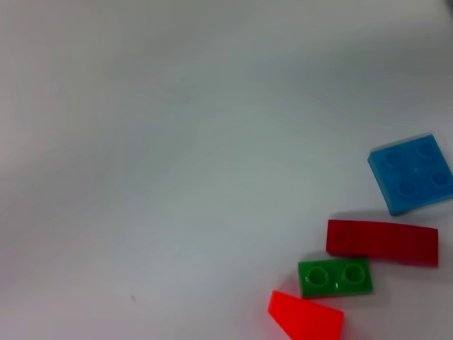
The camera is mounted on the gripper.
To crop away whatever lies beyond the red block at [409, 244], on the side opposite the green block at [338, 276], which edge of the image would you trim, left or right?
Right.
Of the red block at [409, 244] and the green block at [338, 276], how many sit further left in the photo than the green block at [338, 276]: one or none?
None.
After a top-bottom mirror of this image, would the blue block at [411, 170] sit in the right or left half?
Right.
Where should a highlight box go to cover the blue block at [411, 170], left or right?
Right.
